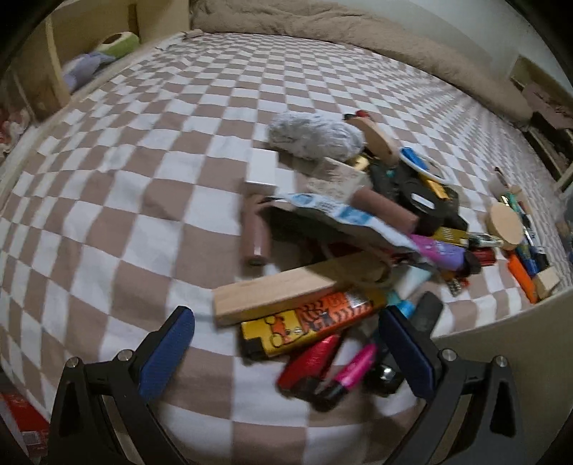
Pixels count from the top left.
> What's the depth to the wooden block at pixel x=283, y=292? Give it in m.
In camera coordinates, the wooden block at pixel x=283, y=292 has a depth of 0.111 metres.
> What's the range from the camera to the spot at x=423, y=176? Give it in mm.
Along the camera's viewing axis, the spot at x=423, y=176 is 192 millimetres out.
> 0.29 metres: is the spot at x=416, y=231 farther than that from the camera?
No.
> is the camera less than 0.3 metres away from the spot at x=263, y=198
Yes.
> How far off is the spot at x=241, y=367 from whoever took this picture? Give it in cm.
Along the camera's viewing axis, the spot at x=241, y=367 is 10.0 centimetres out.
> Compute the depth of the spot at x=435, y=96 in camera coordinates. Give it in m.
The distance between the lens and the spot at x=435, y=96 is 0.433 metres.
